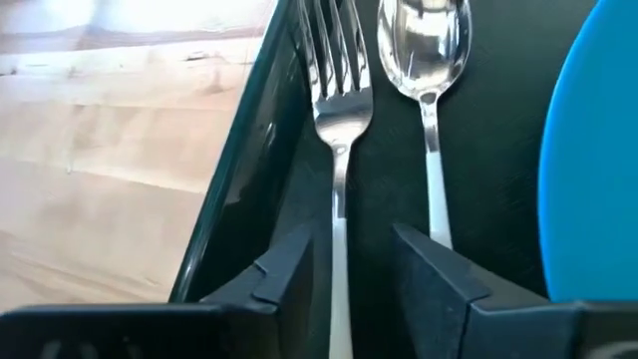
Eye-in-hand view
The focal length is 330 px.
Input: Do the gripper's fingertips sit more than 20 cm away from the fork at (340, 85), measured in a straight line?
Output: No.
Input: In the image, is the tray at (269, 192) down or up with respect to the fork at (340, 85)?
Output: Down.
Input: The spoon at (424, 29) is the target. Which way does the plate at (588, 180) have to move in the image to reach it, right or left?
Output: Left.
Input: Keeping the gripper fixed, which way in the image must the tray at (269, 192) be moved to line up with it: left or right?
Output: Right.
Input: Is the plate at (588, 180) supposed to come closer to the camera or go farther from the camera to get to the tray at (269, 192)?
Output: Farther.
Input: Toward the spoon at (424, 29), does the fork at (340, 85) need to move up or down in the image?
Output: Up.
